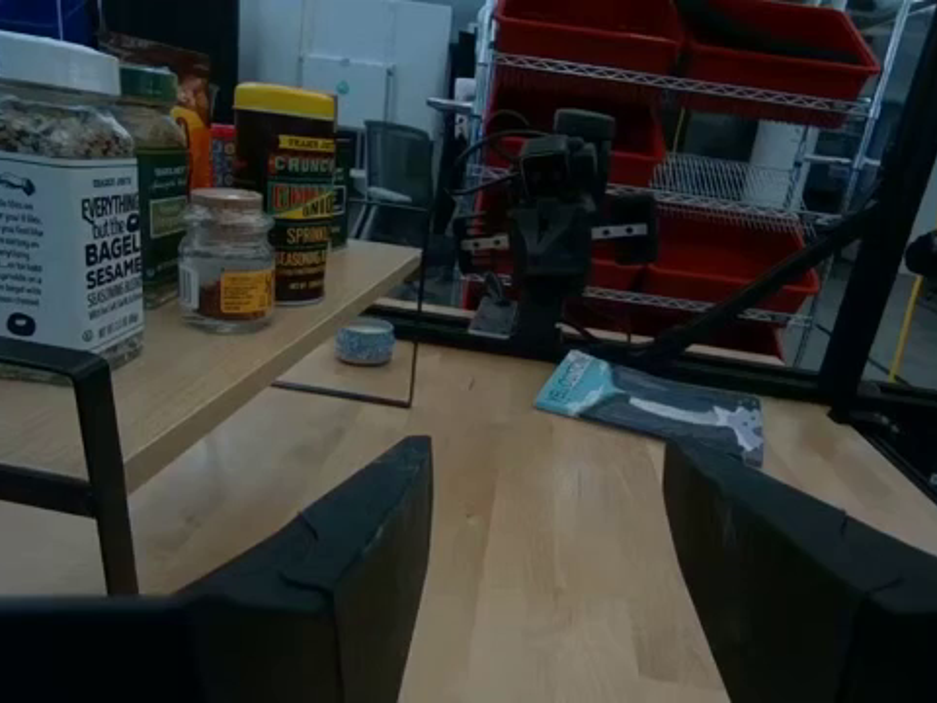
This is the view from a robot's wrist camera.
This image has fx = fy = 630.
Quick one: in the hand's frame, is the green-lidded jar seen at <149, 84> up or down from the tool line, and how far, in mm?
The up/down move of the end effector in its own frame that lines it up with the green-lidded jar seen at <149, 84> is 74 mm up.
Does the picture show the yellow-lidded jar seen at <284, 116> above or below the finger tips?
The yellow-lidded jar seen at <284, 116> appears above the finger tips in the picture.
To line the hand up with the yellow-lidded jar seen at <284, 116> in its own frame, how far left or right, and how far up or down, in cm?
Move 11.2 cm to the left and 6.1 cm up.
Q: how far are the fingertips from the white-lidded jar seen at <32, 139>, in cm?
I estimate 18.7 cm.
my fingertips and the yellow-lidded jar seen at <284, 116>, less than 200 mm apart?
no
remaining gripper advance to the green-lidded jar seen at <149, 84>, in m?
Roughly 0.206 m.
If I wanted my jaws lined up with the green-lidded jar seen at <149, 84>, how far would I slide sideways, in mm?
Looks like 164 mm to the left.
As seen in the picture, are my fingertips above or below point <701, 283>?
The fingertips appear below point <701, 283> in the picture.
